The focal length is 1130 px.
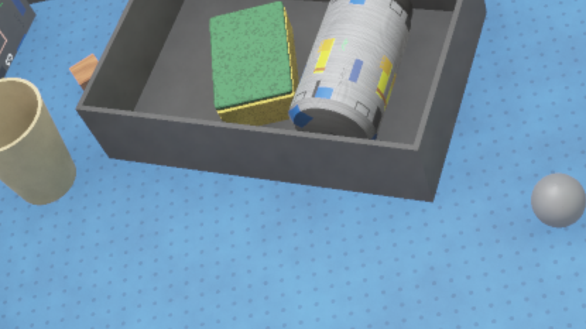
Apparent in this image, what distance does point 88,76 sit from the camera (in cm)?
103.6

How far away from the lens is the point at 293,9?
3.445ft

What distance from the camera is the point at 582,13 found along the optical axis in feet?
3.17

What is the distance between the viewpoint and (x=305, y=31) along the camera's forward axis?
103.0 centimetres

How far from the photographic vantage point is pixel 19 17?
1.11 metres

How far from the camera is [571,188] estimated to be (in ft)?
2.72

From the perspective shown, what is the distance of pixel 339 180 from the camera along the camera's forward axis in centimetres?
91.3
